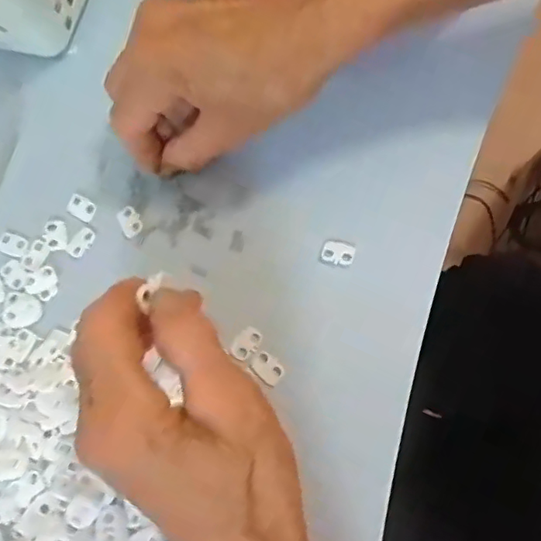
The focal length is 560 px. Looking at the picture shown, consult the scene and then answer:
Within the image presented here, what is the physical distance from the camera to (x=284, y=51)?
25.2 centimetres

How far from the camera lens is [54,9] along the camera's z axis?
0.349 metres

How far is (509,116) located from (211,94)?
0.813 meters

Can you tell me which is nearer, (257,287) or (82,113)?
(257,287)

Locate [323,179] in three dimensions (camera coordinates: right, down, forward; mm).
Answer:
(30, -50, 314)

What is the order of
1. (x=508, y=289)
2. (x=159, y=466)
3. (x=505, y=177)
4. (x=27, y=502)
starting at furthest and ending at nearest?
(x=505, y=177) > (x=508, y=289) > (x=27, y=502) > (x=159, y=466)

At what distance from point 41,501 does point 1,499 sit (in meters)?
0.023

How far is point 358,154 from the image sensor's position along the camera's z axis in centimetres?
31.1

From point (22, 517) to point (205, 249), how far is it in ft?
0.550

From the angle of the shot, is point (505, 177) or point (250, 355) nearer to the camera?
point (250, 355)

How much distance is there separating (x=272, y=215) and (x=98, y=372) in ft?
0.490

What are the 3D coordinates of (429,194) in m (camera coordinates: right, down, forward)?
(0.087, -0.041, 0.304)

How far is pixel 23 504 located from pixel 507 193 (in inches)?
39.44

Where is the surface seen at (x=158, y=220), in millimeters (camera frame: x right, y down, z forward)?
(-64, -29, 332)

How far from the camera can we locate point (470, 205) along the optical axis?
1.077m

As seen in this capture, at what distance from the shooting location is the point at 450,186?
30.2cm

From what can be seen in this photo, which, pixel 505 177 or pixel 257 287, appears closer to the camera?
pixel 257 287

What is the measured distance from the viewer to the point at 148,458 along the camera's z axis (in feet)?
0.628

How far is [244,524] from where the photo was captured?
0.193 meters

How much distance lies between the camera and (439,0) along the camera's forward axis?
24.6cm

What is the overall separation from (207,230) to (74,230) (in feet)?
0.257

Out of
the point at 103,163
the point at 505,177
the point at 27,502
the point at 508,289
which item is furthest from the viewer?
the point at 505,177

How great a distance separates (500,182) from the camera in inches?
41.63
